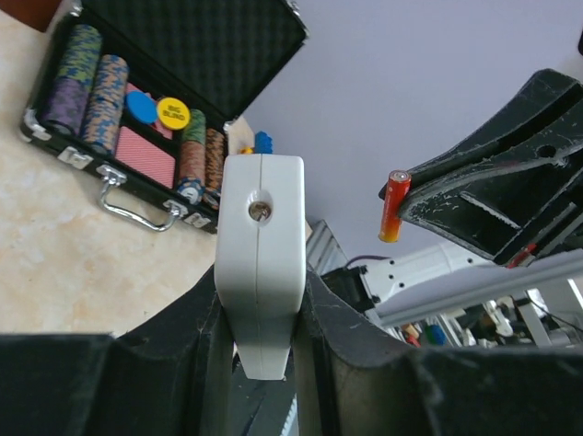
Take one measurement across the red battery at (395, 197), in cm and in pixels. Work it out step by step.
True size ≈ 3.8 cm
Edges: (386, 241), (401, 171)
Apparent size = √((401 - 386)² + (241 - 171)²) = 72 px
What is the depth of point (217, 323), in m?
0.10
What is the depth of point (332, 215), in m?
0.94
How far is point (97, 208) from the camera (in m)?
0.46
